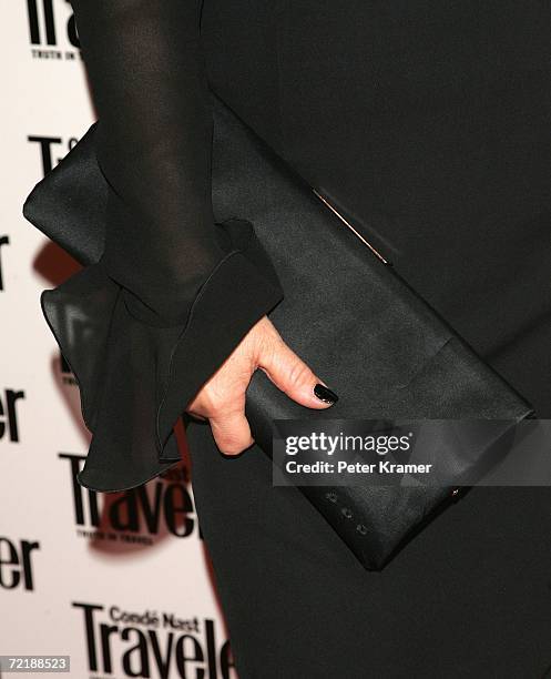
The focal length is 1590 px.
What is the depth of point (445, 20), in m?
0.913
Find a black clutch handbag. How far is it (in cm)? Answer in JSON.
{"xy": [316, 321], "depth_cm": 95.2}
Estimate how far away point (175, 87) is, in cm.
87.2
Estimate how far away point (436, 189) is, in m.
0.946
